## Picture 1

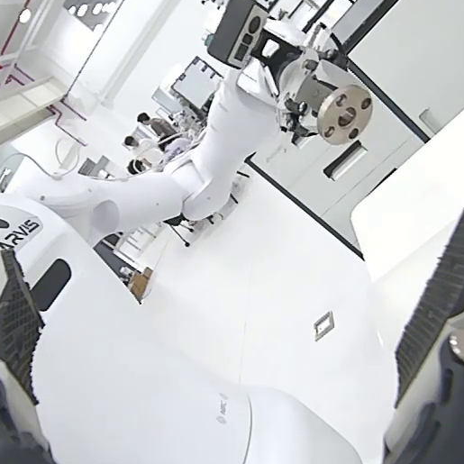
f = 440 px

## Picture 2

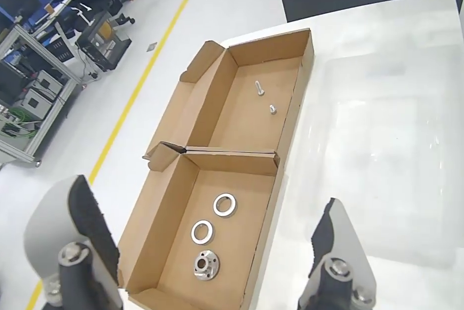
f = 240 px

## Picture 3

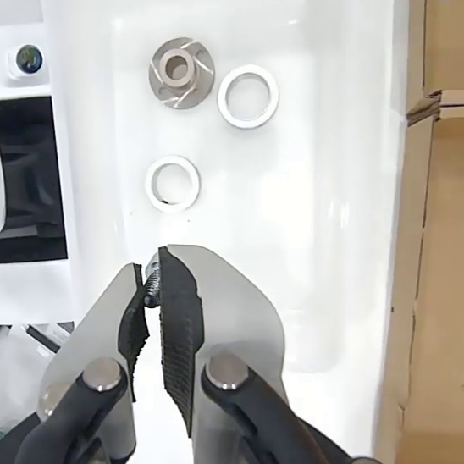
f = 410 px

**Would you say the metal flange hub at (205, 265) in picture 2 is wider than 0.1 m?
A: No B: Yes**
A: No

